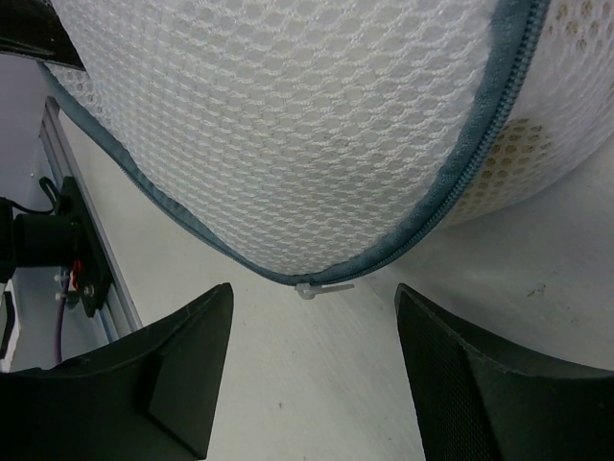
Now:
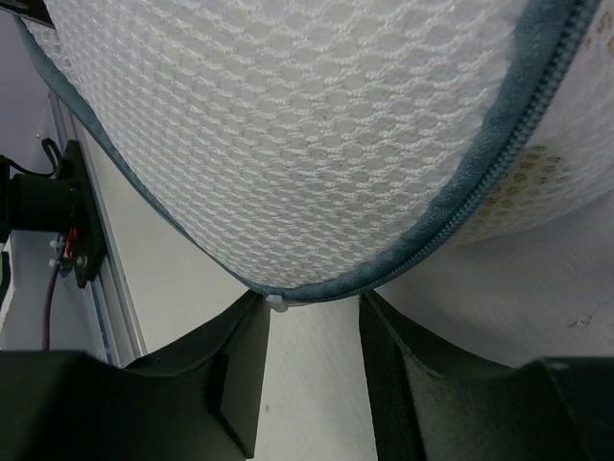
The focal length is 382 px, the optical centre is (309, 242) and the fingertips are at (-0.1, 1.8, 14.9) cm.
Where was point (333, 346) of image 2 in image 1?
[334, 340]
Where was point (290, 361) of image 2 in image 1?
[297, 359]
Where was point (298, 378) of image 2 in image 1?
[307, 375]
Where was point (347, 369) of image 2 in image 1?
[350, 359]
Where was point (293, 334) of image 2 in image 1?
[297, 334]
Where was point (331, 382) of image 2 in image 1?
[336, 374]
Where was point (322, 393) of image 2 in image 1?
[330, 385]
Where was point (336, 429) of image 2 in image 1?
[345, 417]
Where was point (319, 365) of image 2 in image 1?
[324, 359]
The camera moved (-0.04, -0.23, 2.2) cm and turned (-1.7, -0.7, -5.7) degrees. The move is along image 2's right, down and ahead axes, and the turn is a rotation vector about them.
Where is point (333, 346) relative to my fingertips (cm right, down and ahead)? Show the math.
In image 1: (334, 340)
Lens distortion: small
Without the rotation = (334, 340) rotated by (1.7, 0.7, 5.7) degrees = (329, 330)
Parallax in y = 330 − 346 = -16 px
Pixels from centre = 330 − 242 = 88 px
Depth = (focal length × move down − pixels from centre × move ahead) / parallax = (382 × (-0.23) − 88 × 2.2) / (-16) = (-87.86 − 193.6) / (-16) = -281.46 / (-16) = 17.6 cm
Right of the camera = (x − centre x) × depth / focal length = (333 − 309) × 17.6 / 382 = 1.1 cm
Down from the camera = (y − centre y) × depth / focal length = (346 − 242) × 17.6 / 382 = 4.8 cm
From the fingertips = (right, down, depth) − fingertips = (1.1, 4.8, 17.6) − (-0.1, 1.8, 14.9) = (1.2, 3.0, 2.7) cm
Between the fingers? no
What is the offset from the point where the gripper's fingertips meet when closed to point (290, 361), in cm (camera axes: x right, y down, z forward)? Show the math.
In image 1: (297, 359)
Lens distortion: small
Without the rotation = (297, 359) rotated by (1.7, 0.7, 5.7) degrees = (291, 345)
Parallax in y = 345 − 361 = -16 px
Pixels from centre = 345 − 242 = 103 px
Depth = (focal length × move down − pixels from centre × move ahead) / parallax = (382 × (-0.23) − 103 × 2.2) / (-16) = (-87.86 − 226.6) / (-16) = -314.46 / (-16) = 19.7 cm
Right of the camera = (x − centre x) × depth / focal length = (290 − 309) × 19.7 / 382 = -1.0 cm
Down from the camera = (y − centre y) × depth / focal length = (361 − 242) × 19.7 / 382 = 6.1 cm
From the fingertips = (right, down, depth) − fingertips = (-1.0, 6.1, 19.7) − (-0.1, 1.8, 14.9) = (-0.9, 4.3, 4.8) cm
Between the fingers? no
